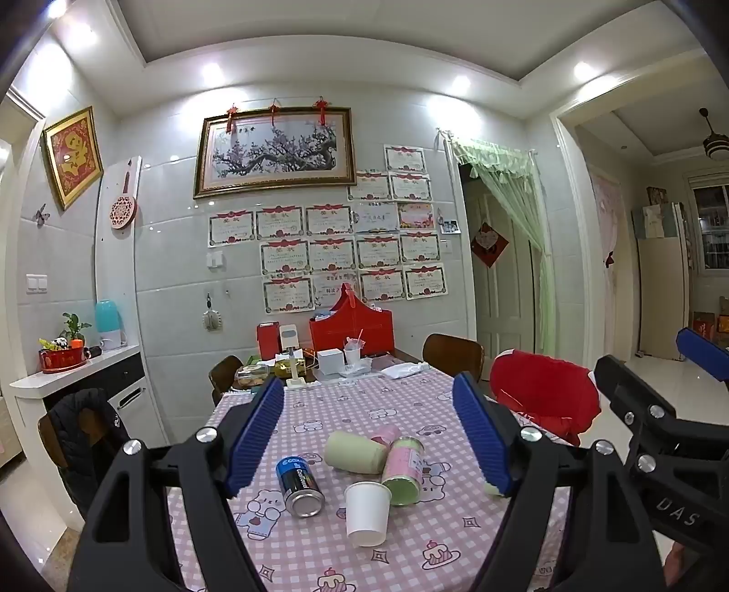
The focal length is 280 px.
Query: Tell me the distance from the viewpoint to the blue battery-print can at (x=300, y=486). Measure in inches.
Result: 14.4in.
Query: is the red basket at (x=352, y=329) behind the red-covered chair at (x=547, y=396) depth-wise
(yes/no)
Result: Yes.
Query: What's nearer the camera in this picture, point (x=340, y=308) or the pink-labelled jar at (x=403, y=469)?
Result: The pink-labelled jar at (x=403, y=469).
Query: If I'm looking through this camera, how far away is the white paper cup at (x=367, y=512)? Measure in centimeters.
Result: 31.4cm.
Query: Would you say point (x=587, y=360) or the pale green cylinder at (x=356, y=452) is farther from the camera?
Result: Point (x=587, y=360).
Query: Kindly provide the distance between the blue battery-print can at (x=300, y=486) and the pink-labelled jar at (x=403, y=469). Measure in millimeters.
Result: 168mm.
